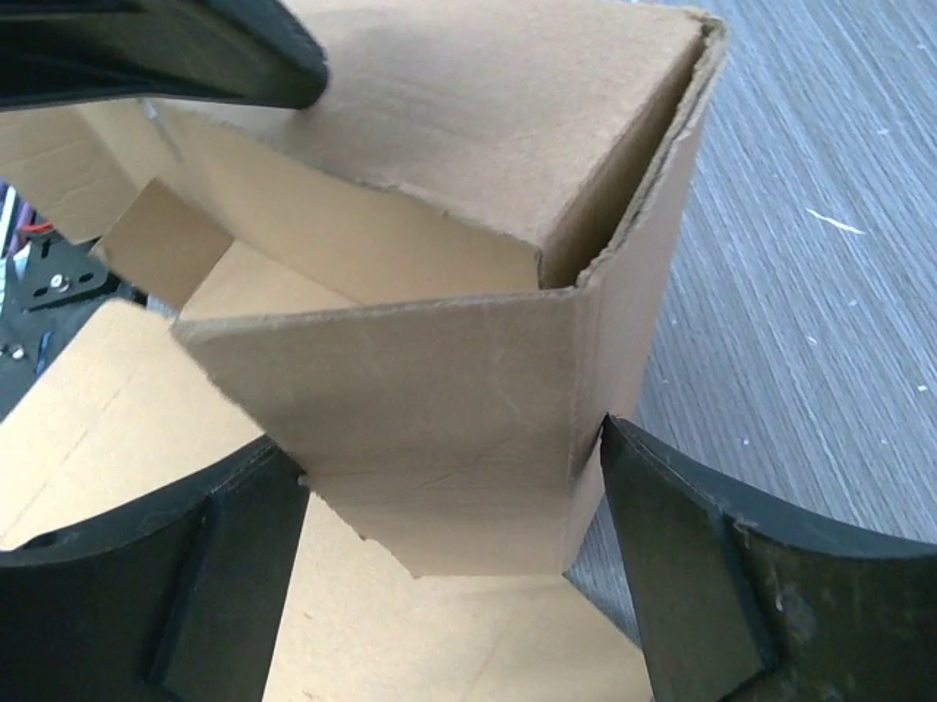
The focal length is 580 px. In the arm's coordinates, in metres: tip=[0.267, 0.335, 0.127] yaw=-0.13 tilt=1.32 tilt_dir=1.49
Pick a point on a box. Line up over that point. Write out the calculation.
Box: pixel (463, 369)
Spot straight below the gripper: (507, 507)
Offset right in the picture ≈ 0.016 m (as if seen from straight overhead; perspective puts the point's pixel left of the landing spot)
Offset up in the picture ≈ -0.011 m (as if seen from straight overhead; perspective puts the point's pixel above the landing spot)
Picture right, in the arm's axes = (cos(yaw), sin(yaw)) = (cos(-0.13), sin(-0.13)) = (0.992, -0.130)
Picture up, in the arm's axes = (-sin(yaw), cos(yaw)) = (0.130, 0.992)
Move = offset right × picture right + offset up × picture up = 0.016 × (0.992, -0.130) + (-0.011) × (0.130, 0.992) = (0.014, -0.013) m
Target = tip + move = (0.267, 0.335) + (0.014, -0.013) = (0.281, 0.322) m
Distance to move = √(0.014² + (-0.013)²) = 0.019 m
Already lined up (within 0.02 m)? 0.019 < 0.02, so yes
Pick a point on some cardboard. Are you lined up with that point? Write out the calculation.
Cardboard: pixel (369, 632)
Spot straight below the gripper: (507, 507)
Offset right in the picture ≈ -0.062 m
Offset up in the picture ≈ -0.049 m
Picture right, in the arm's axes = (cos(yaw), sin(yaw)) = (cos(-0.13), sin(-0.13)) = (0.992, -0.130)
Picture up, in the arm's axes = (-sin(yaw), cos(yaw)) = (0.130, 0.992)
Move = offset right × picture right + offset up × picture up = -0.062 × (0.992, -0.130) + (-0.049) × (0.130, 0.992) = (-0.068, -0.041) m
Target = tip + move = (0.267, 0.335) + (-0.068, -0.041) = (0.199, 0.294) m
Distance to move = √((-0.068)² + (-0.041)²) = 0.079 m
Lined up (within 0.02 m)? 0.079 ≥ 0.02, so no
